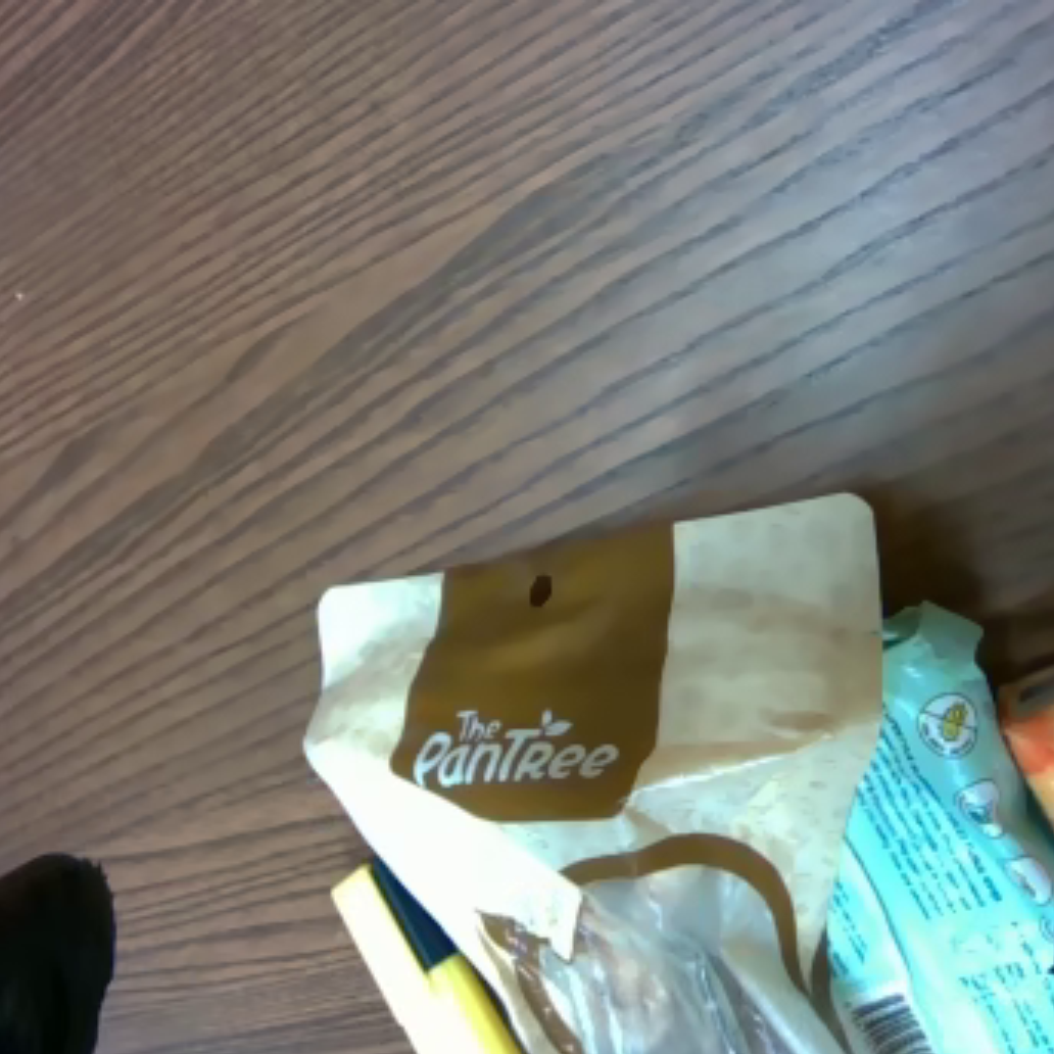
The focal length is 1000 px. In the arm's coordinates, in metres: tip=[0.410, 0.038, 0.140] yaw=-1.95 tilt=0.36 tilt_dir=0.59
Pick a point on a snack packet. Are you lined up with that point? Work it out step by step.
Snack packet: pixel (595, 724)
Where the gripper would land: (758, 611)
Gap right in the picture ≈ -0.031 m
Gap up in the picture ≈ -0.025 m
Picture right, in the arm's axes = (cos(yaw), sin(yaw)) = (cos(-1.95), sin(-1.95)) = (-0.370, -0.929)
Picture up, in the arm's axes = (-sin(yaw), cos(yaw)) = (0.929, -0.370)
Move = gap right · picture right + gap up · picture up = -0.031 · (-0.370, -0.929) + (-0.025) · (0.929, -0.370) = (-0.012, 0.038) m
Goal = tip + move = (0.410, 0.038) + (-0.012, 0.038) = (0.398, 0.076) m
Distance to move = √((-0.012)² + 0.038²) = 0.040 m
Lined up (within 0.02 m)? 0.040 ≥ 0.02, so no
